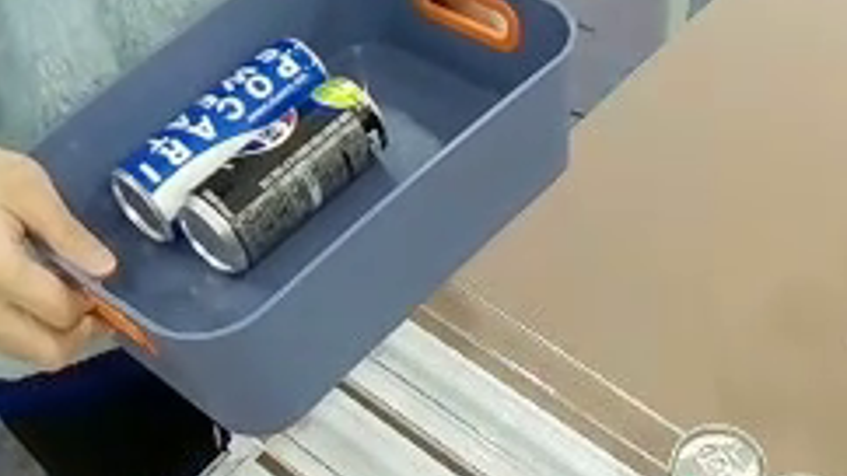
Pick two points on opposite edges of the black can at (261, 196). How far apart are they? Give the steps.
True size ≈ 12.5 cm
Endpoints: (196, 252), (371, 102)
Size in pixels = sqrt((371 - 196)^2 + (252 - 102)^2) = 230 px
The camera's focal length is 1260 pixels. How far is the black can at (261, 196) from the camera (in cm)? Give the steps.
Distance from the camera = focal length * true size / size in pixels = 1260 * 12.5 / 230 = 68.5 cm
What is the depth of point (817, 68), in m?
1.033
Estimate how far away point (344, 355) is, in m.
0.641
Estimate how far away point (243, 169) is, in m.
0.645
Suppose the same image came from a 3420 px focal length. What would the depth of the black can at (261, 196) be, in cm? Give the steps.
Distance from the camera = focal length * true size / size in pixels = 3420 * 12.5 / 230 = 185.9 cm
